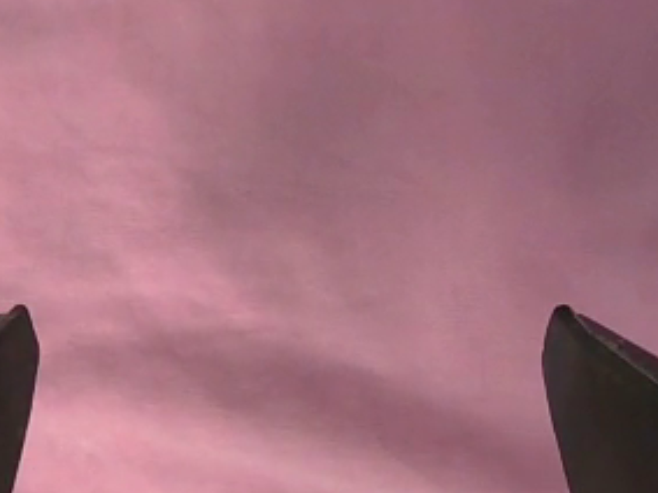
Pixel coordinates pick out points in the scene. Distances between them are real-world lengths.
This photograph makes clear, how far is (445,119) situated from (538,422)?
6.4 cm

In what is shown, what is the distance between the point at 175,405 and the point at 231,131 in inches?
2.54

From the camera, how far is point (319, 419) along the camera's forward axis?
196mm

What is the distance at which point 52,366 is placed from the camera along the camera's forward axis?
206 mm

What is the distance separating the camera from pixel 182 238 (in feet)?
0.617

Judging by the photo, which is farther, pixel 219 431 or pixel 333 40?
pixel 219 431

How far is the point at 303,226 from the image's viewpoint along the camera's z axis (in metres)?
0.182

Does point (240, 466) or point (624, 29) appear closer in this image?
point (624, 29)

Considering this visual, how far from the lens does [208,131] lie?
17.9cm

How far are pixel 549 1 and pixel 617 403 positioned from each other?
0.242ft

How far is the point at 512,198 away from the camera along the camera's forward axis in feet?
0.561

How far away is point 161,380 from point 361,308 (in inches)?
1.94

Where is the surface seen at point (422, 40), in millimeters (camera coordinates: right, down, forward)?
(17, -37, 165)

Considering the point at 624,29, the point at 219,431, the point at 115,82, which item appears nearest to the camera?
the point at 624,29

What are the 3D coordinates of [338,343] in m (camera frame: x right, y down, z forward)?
(0.002, 0.020, 0.189)

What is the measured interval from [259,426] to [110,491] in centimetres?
4.3

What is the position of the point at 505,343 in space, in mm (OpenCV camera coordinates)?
(35, 19, 181)

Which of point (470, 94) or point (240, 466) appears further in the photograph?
point (240, 466)

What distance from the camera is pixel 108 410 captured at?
8.14 inches

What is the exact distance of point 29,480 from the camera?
0.219 m

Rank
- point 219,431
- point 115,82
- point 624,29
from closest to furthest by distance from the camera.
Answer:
point 624,29 < point 115,82 < point 219,431

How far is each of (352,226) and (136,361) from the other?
59mm

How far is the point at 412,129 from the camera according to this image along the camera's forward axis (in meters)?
0.171
